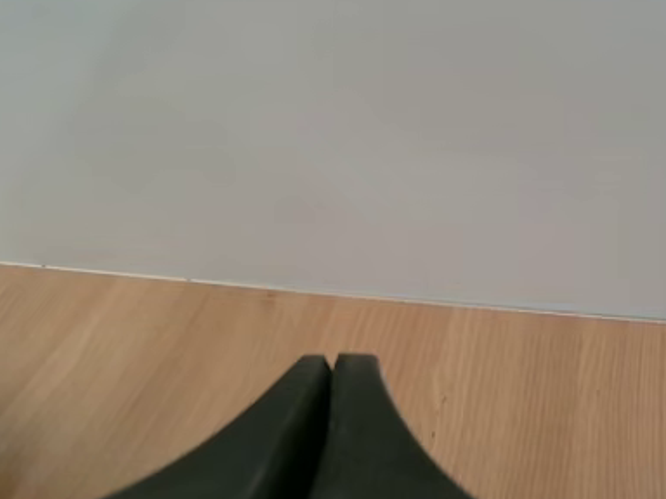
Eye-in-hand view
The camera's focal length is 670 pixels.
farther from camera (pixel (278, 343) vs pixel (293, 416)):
Pixel (278, 343)
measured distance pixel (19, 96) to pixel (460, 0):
0.298 m
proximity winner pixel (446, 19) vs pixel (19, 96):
Pixel (446, 19)
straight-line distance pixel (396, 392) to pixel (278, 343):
0.092 m
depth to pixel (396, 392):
0.396 m
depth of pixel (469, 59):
0.315 m
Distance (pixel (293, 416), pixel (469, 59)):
0.261 m
